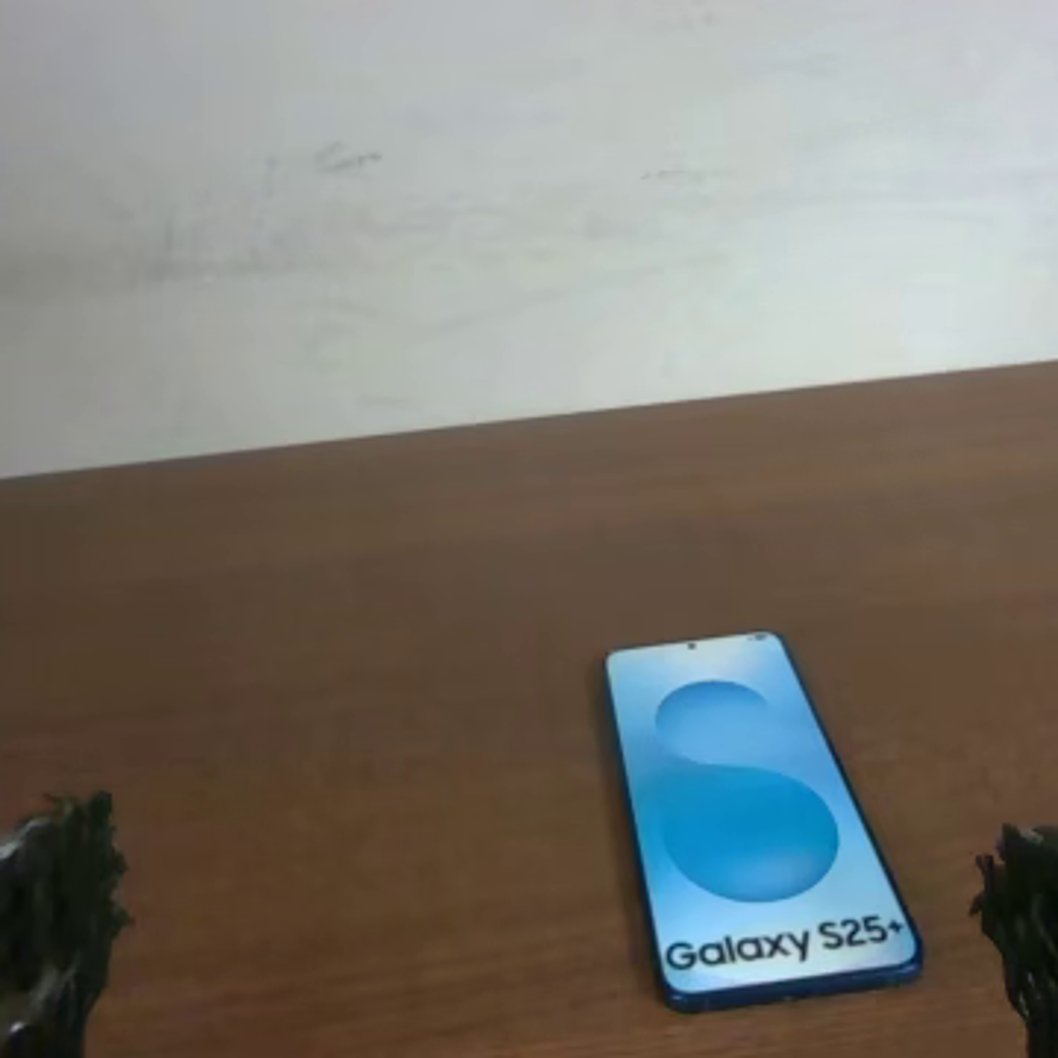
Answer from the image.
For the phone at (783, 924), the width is 7.4 cm.
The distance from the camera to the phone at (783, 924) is 27.9 cm.
